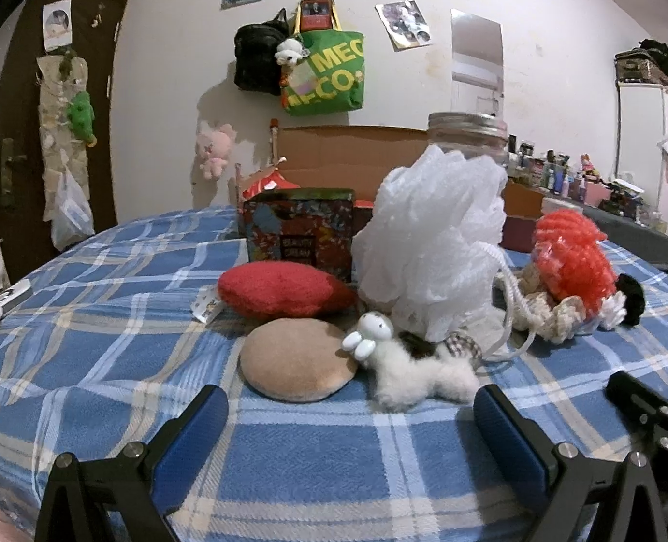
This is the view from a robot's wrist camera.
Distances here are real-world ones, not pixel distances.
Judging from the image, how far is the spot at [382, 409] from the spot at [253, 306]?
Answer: It's about 8 centimetres.
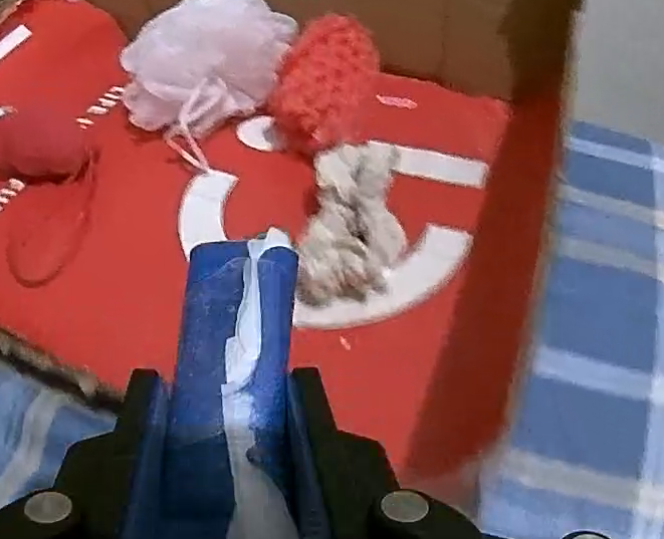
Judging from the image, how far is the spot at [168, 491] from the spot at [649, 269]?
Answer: It's about 24 centimetres.
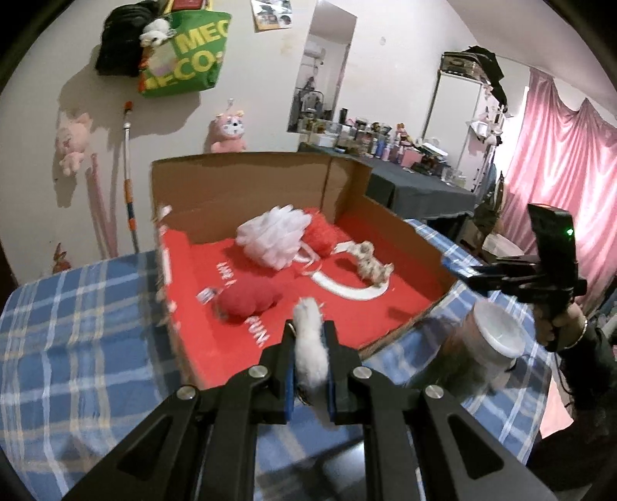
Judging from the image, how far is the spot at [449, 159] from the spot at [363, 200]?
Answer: It's about 173 centimetres.
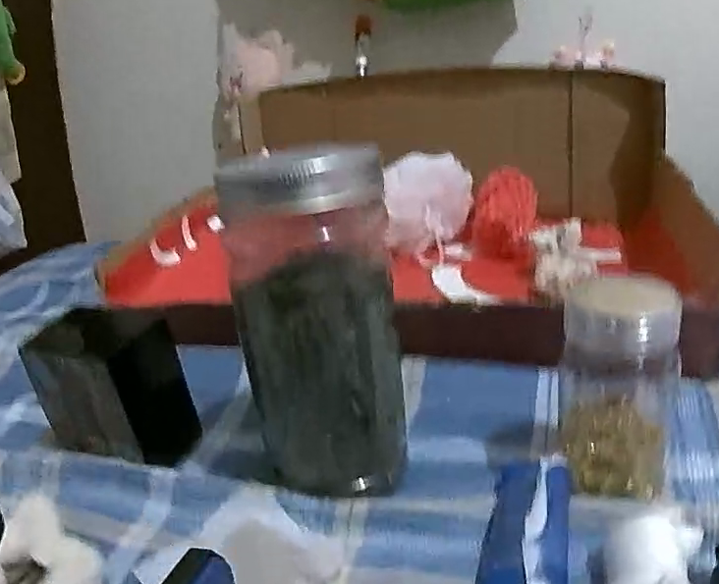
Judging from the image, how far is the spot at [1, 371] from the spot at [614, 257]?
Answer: It's about 47 centimetres.
